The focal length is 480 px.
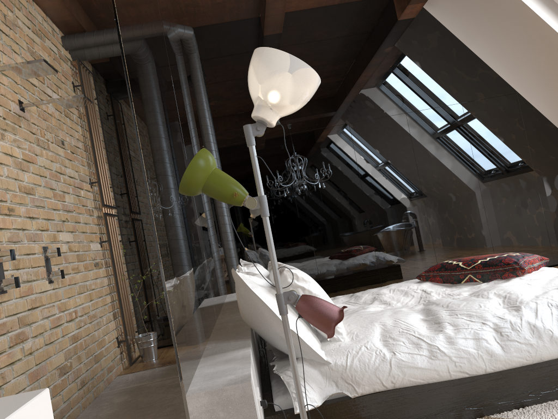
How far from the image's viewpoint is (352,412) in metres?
2.03

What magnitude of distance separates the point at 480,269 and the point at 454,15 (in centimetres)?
336

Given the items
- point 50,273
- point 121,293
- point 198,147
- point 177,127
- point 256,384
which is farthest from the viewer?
point 121,293

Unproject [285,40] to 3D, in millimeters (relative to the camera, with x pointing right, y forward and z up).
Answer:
(76, 5413, 1889)

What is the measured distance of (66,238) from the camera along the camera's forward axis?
3.60 metres

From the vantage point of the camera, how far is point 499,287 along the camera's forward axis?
2642 millimetres

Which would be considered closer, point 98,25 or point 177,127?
point 177,127

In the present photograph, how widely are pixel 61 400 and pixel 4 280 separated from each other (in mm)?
956

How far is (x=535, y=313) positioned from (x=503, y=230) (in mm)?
3517

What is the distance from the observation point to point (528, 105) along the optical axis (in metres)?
5.53

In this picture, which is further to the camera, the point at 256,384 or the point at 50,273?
the point at 50,273

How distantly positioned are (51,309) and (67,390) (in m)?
0.54

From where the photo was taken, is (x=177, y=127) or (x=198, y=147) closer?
(x=177, y=127)

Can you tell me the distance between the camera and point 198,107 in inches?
200

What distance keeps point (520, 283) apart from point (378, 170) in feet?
9.19

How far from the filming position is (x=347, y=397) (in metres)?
2.05

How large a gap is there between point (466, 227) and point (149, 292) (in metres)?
3.55

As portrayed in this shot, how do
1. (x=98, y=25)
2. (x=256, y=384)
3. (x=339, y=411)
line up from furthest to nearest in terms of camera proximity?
1. (x=98, y=25)
2. (x=339, y=411)
3. (x=256, y=384)

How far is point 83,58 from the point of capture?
4.62 meters

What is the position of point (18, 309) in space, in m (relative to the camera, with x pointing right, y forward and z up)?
(-1.46, 2.70, -0.56)

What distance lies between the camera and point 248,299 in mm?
2091

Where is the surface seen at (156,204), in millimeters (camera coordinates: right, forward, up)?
(-412, 1619, 16)

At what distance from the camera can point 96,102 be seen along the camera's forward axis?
488 cm
